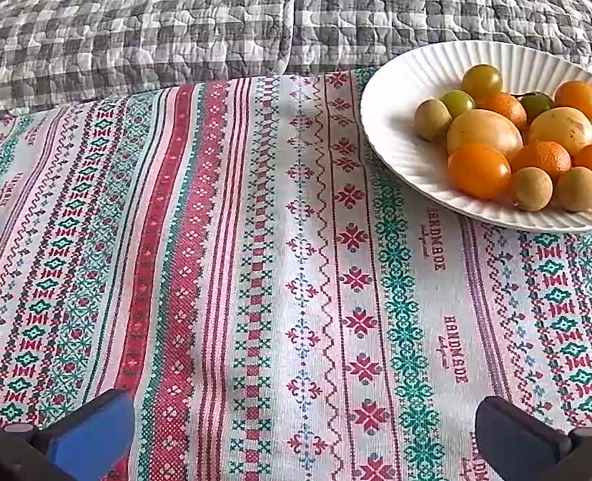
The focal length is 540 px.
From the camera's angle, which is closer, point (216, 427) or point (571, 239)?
point (216, 427)

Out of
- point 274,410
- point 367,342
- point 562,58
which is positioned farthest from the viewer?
point 562,58

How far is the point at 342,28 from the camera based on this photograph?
432mm

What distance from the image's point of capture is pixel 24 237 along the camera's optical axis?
13.53 inches

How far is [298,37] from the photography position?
1.423ft

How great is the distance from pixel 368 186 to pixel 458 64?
15.1 cm

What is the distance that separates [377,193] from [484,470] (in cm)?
17.8

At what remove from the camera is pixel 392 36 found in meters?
0.43

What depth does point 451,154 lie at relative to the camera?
11.96 inches

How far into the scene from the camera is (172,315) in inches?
11.30

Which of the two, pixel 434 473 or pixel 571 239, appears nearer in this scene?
pixel 434 473

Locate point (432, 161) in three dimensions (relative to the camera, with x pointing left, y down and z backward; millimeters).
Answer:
(-88, -52, -336)

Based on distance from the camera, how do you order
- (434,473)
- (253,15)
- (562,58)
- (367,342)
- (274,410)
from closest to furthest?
(434,473)
(274,410)
(367,342)
(562,58)
(253,15)

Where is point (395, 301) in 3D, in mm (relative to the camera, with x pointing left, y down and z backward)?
(-56, 34, -293)

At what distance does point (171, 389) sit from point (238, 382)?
0.116 feet

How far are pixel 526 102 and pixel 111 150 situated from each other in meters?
0.32

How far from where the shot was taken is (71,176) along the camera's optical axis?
0.38 metres

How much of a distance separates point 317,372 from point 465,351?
7.9 centimetres

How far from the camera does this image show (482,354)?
0.27 meters

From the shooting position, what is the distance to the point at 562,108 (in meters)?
0.33

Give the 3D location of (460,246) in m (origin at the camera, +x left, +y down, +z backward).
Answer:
(-0.096, 0.003, -0.303)

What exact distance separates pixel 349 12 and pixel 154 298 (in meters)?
0.30
